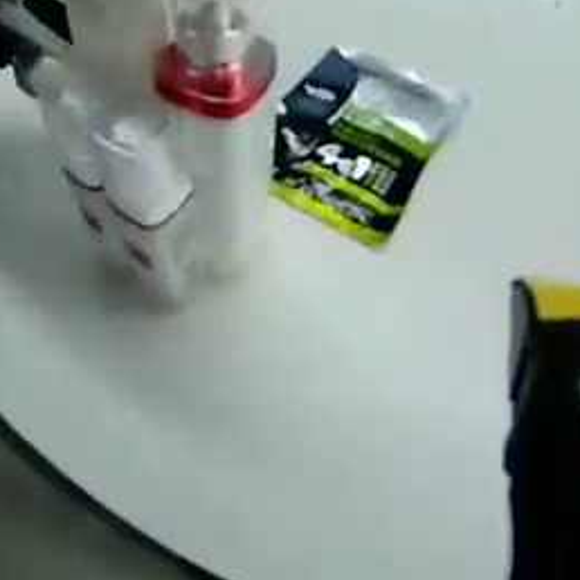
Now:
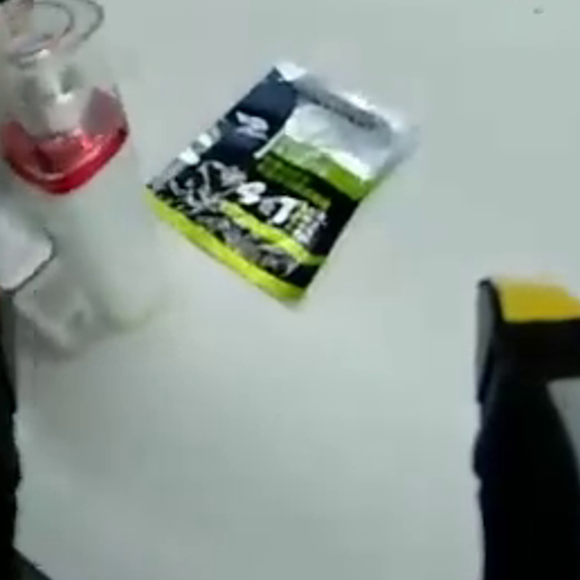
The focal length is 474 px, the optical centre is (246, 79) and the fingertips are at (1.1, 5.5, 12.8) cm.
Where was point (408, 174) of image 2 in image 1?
[462, 138]
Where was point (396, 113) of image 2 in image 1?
[447, 87]
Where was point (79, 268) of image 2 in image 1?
[209, 212]
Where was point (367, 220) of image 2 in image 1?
[433, 177]
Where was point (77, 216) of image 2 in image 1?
[223, 154]
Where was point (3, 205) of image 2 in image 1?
[155, 138]
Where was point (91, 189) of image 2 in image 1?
[241, 125]
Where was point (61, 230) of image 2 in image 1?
[203, 169]
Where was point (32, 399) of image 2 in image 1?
[135, 358]
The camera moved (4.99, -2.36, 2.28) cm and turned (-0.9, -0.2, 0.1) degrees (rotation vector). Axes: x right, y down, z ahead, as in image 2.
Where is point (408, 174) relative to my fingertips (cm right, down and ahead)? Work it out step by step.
Same point in image 1: (462, 138)
Lens distortion: too large to triangulate
Estimated depth ~ 28.3 cm
Right of the camera ~ 10.2 cm
Down from the camera ~ 6.0 cm
From the fingertips = (right, down, depth) - fingertips = (10.2, 6.0, 28.3) - (1.1, 5.5, 12.8) = (9.1, 0.5, 15.5) cm
Is that point where the fingertips would close? no
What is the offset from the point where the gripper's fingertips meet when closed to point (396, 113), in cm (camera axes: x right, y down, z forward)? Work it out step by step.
Same point in image 1: (447, 87)
Lens distortion: too large to triangulate
Estimated depth ~ 32.5 cm
Right of the camera ~ 10.7 cm
Down from the camera ~ 2.5 cm
From the fingertips = (right, down, depth) - fingertips = (10.7, 2.5, 32.5) - (1.1, 5.5, 12.8) = (9.6, -3.0, 19.7) cm
Is that point where the fingertips would close? no
